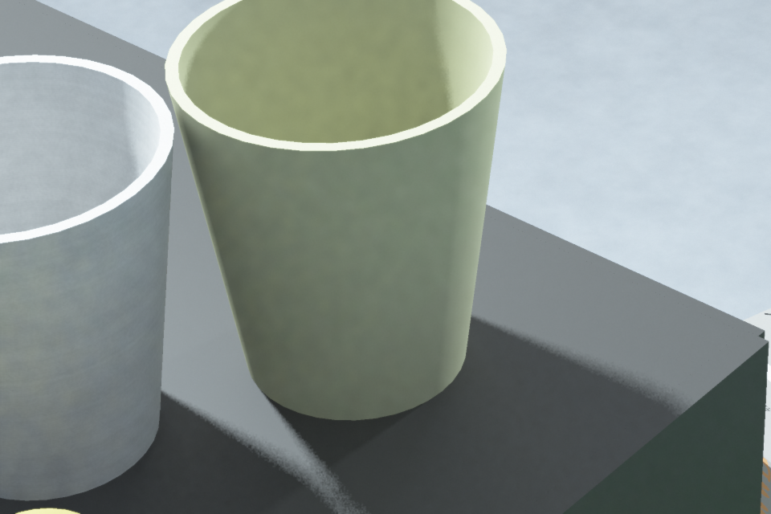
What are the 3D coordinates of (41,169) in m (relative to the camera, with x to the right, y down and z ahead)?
(-0.082, -0.021, 0.596)

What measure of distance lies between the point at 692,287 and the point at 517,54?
0.431 metres

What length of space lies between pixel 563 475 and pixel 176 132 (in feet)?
0.604

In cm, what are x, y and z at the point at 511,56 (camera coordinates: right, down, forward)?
(12.8, -20.3, 252.7)

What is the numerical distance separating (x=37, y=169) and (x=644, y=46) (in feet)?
6.482

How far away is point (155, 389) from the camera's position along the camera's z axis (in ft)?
1.919

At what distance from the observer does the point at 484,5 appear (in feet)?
8.577

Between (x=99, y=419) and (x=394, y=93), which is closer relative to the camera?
(x=99, y=419)

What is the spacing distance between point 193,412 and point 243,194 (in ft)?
0.234

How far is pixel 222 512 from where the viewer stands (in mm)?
573

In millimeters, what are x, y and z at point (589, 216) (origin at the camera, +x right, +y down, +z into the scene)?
(188, -37, 2291)

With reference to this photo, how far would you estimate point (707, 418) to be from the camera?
604mm

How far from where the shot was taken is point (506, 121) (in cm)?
242.9

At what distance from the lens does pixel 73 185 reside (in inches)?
23.46

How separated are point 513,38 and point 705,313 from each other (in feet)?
6.387

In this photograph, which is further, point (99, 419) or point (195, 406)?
point (195, 406)

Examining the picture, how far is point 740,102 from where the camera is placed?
7.992 feet

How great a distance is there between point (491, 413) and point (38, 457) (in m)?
0.109

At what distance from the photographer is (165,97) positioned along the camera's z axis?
722 mm

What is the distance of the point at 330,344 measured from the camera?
580 millimetres
